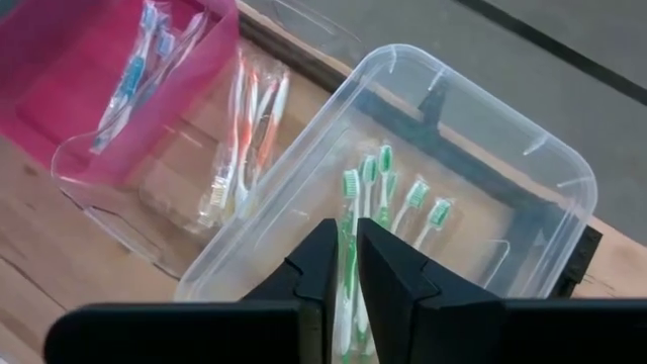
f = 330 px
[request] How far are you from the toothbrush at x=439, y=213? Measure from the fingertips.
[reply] 27cm.
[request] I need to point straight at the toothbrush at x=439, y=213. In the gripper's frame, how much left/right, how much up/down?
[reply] Right by 11cm, then down by 10cm.
